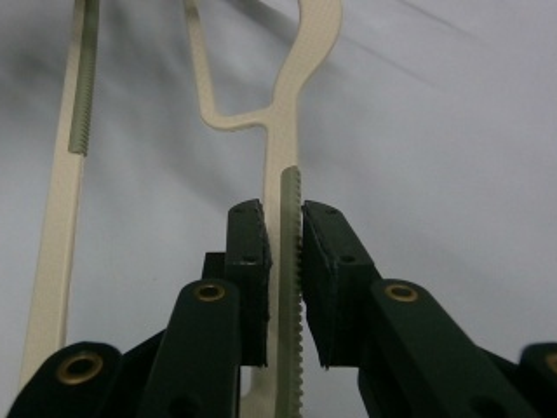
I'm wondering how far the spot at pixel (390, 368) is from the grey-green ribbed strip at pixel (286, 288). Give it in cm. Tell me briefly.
About 3.1 centimeters.
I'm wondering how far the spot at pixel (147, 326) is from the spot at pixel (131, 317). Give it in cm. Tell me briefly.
About 0.8 centimeters.
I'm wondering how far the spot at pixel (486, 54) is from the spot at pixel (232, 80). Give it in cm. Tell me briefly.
About 14.4 centimeters.
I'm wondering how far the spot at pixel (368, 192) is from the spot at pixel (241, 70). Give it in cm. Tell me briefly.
About 9.6 centimeters.
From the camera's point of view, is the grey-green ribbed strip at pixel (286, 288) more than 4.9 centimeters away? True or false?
true
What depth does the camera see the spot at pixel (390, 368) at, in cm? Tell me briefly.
6.3 centimeters or so.
